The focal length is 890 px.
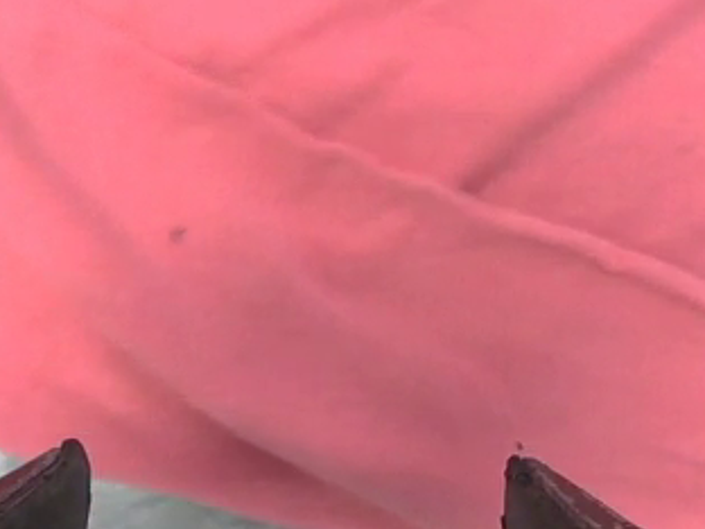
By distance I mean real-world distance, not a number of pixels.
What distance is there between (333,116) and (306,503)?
10.4 cm

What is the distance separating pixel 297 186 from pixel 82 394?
77 millimetres

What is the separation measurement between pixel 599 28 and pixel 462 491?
135mm

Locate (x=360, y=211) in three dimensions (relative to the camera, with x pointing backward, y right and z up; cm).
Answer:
(-23.8, 0.2, 1.4)

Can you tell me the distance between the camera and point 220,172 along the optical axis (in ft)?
0.746

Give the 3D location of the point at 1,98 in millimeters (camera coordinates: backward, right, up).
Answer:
(-212, -83, 39)

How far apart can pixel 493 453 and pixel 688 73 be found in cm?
12.2

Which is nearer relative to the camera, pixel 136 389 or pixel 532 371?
pixel 136 389

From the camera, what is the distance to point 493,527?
25.6 centimetres

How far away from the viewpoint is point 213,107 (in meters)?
0.226

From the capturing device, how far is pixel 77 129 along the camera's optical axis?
218 mm

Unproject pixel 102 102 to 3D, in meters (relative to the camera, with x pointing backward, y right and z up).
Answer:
(-0.219, -0.061, 0.039)

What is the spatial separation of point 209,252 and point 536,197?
9.3 cm

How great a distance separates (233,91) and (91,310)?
2.58 inches

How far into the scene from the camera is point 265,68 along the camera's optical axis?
22.9cm

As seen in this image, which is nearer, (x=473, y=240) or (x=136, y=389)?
(x=136, y=389)

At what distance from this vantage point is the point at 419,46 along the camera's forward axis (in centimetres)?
24.0

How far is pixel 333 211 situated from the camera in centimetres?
23.6

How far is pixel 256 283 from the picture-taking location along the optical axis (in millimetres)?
232

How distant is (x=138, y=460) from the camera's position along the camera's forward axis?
0.743 ft
